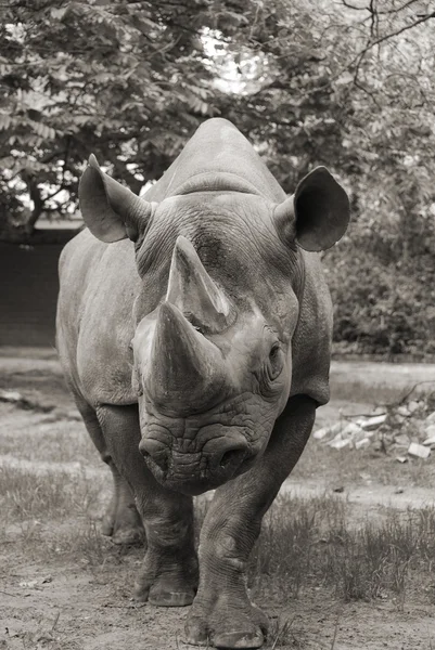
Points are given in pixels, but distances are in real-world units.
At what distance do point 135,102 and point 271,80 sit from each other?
3626 mm

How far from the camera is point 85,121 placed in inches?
651

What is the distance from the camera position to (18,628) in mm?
7669

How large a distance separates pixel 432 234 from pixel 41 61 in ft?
53.8

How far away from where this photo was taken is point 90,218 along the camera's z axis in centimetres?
745

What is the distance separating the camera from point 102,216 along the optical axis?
24.5 feet

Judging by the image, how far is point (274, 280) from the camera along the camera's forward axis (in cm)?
674

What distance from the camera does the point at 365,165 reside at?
20406 mm

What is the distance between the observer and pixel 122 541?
10.5 m

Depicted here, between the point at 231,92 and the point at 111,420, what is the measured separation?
10.9 m

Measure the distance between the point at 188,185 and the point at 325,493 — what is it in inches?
223

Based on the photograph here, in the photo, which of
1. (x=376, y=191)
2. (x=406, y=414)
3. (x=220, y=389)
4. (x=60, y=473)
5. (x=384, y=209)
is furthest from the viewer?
(x=384, y=209)

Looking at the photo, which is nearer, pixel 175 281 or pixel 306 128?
pixel 175 281

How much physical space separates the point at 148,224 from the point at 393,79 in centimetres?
1105

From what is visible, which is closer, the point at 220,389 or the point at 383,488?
the point at 220,389

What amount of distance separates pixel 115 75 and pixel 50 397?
23.2ft

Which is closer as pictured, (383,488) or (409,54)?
(383,488)

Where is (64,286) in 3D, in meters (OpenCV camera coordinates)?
(-0.89, -0.22, 11.30)

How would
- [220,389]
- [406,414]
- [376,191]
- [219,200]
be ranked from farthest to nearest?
[376,191] → [406,414] → [219,200] → [220,389]

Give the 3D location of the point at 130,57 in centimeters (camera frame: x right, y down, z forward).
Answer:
(-70, -217, 1578)

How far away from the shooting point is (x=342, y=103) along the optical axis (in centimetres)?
1807

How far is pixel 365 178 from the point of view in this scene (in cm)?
2206

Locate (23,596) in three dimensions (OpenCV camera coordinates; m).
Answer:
(-0.86, 1.21, 8.65)
